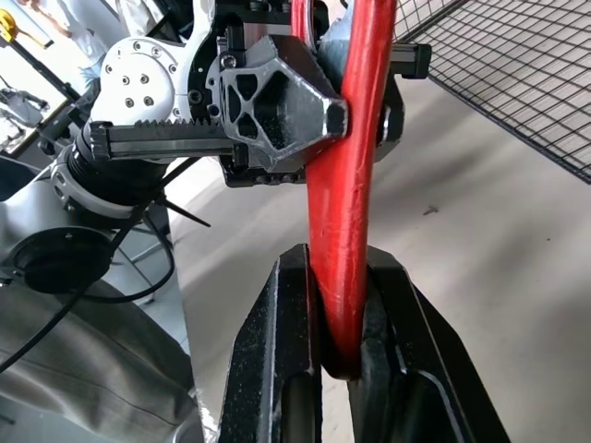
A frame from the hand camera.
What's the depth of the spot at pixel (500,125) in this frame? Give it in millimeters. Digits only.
215
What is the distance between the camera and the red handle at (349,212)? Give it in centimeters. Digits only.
6.1
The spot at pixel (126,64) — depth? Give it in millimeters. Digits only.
198
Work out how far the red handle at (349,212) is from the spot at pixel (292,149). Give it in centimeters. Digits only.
1.9
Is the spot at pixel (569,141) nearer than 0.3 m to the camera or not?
yes
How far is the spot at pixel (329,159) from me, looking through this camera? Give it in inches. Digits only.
2.5
